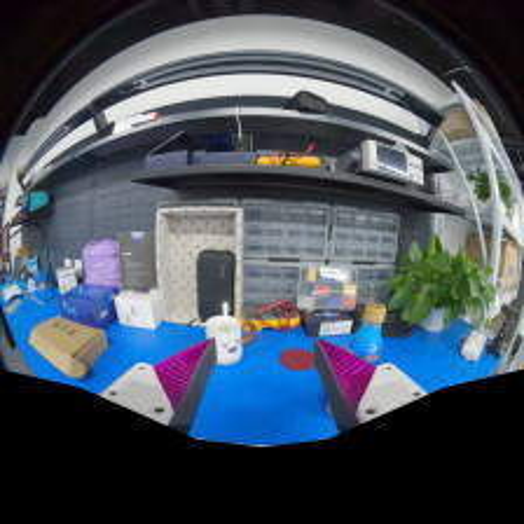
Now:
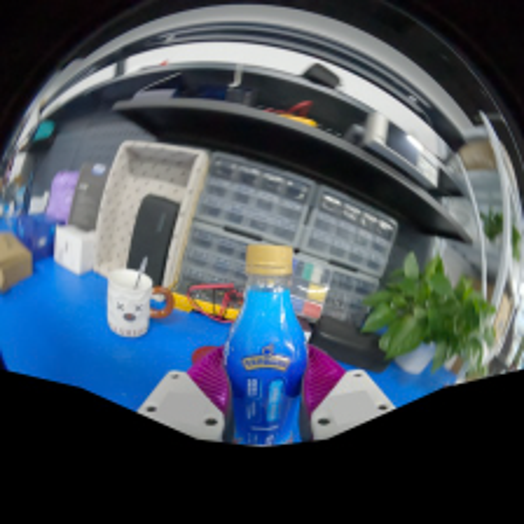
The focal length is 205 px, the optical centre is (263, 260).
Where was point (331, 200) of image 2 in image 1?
[344, 215]
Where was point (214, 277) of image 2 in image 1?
[269, 298]
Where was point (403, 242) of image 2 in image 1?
[407, 223]
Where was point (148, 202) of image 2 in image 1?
[204, 257]
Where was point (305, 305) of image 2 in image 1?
[343, 300]
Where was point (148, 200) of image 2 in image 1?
[203, 255]
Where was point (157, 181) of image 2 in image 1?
[201, 235]
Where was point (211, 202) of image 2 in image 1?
[253, 242]
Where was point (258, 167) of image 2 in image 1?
[282, 205]
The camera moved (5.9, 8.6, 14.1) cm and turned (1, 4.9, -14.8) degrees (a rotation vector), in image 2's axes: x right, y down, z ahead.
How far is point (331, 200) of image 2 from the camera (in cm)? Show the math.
Same point in image 1: (344, 215)
Lens distortion: too large to triangulate
Depth by eye: about 49.5 cm
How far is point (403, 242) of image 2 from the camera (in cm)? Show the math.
Same point in image 1: (407, 223)
Lens distortion: too large to triangulate
Depth by eye: about 68.4 cm
